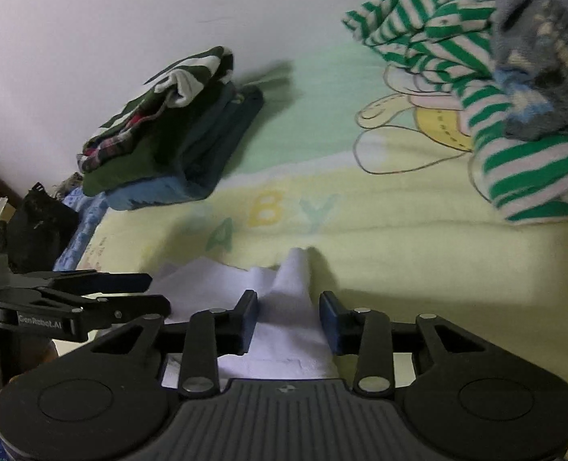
> For this image, determine the depth of the spot at pixel (308, 212). Tell me briefly.
That's 222 mm.
> For this image, determine the depth of the spot at pixel (326, 77). Tell me briefly.
That's 332 mm.
> For this image, determine the depth of the spot at pixel (222, 244). Tell me briefly.
That's 253 mm.
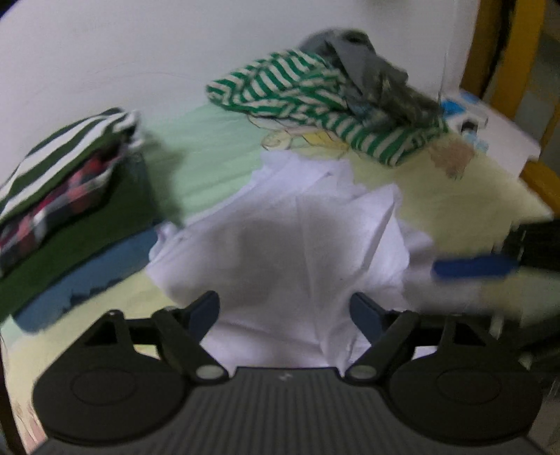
> For this image, determine the depth of the spot at pixel (105, 156). Tell me briefly.
That's 162 mm.
> For this image, determine the depth of the spot at pixel (437, 141). Tell me briefly.
That's 348 mm.
> For this image, determine the depth of the spot at pixel (329, 47). Tell me briefly.
That's 334 mm.
